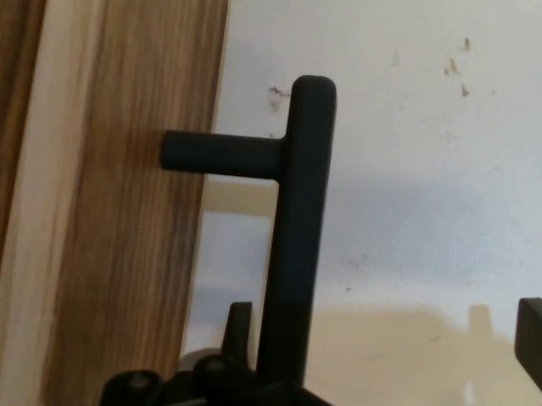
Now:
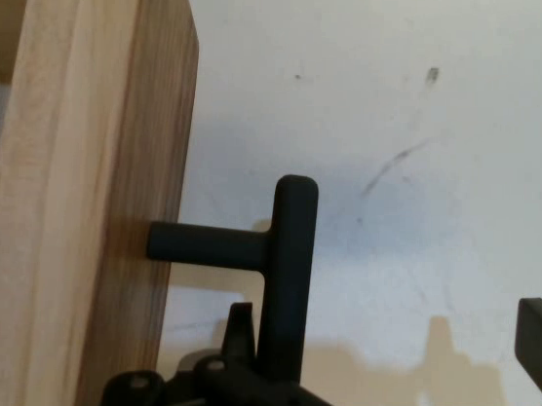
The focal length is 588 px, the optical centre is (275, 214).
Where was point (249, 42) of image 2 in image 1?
out of view
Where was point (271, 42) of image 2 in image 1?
out of view
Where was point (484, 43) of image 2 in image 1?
out of view
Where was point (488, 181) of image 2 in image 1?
out of view
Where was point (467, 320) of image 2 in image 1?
out of view
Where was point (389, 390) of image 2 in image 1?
out of view
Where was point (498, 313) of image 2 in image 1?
out of view
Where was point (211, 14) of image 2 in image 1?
out of view
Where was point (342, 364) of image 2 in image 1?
out of view
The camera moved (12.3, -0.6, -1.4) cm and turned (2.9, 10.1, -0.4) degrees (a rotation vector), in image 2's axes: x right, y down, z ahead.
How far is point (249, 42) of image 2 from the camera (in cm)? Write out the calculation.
Match in image 1: out of view, so can't triangulate
Estimated depth ≈ 28.1 cm
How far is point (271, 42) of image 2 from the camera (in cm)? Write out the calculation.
Match in image 1: out of view, so can't triangulate
Estimated depth ≈ 28.1 cm
